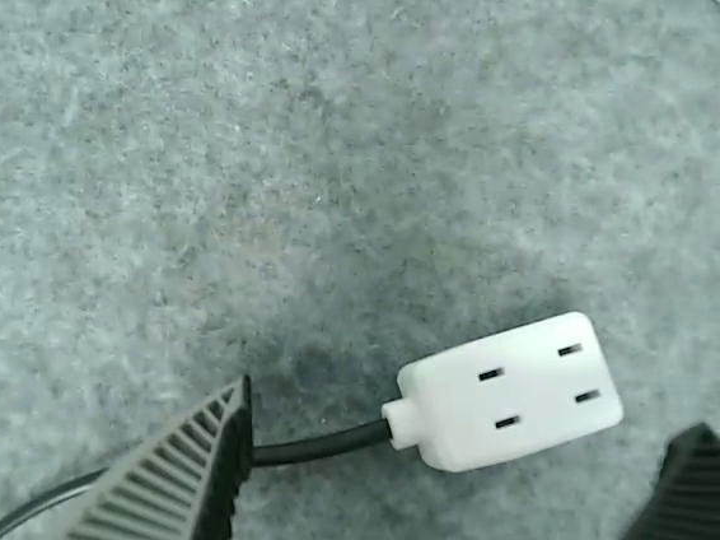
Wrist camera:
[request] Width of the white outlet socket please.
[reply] 3.0cm.
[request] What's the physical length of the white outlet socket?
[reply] 5.6cm.
